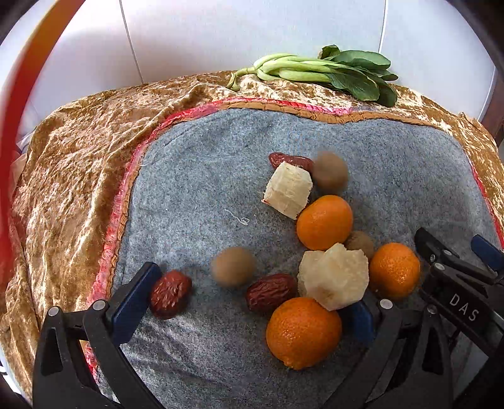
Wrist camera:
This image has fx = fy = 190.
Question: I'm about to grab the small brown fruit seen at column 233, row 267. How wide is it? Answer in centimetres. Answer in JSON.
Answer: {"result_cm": 2.2}

